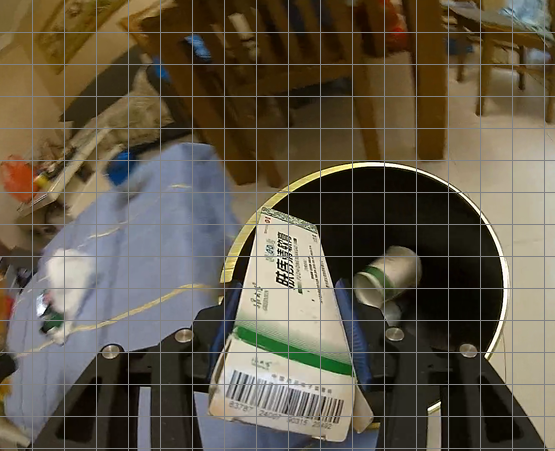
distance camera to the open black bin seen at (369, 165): 25.2 cm.
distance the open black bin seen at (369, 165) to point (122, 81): 262.1 cm.
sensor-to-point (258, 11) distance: 47.5 cm.
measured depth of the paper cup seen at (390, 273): 29.0 cm.
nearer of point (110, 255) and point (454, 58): Point (110, 255).
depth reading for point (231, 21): 48.5 cm.
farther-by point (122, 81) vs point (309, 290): 174.4 cm.
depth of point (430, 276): 26.4 cm.
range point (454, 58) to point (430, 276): 177.1 cm.
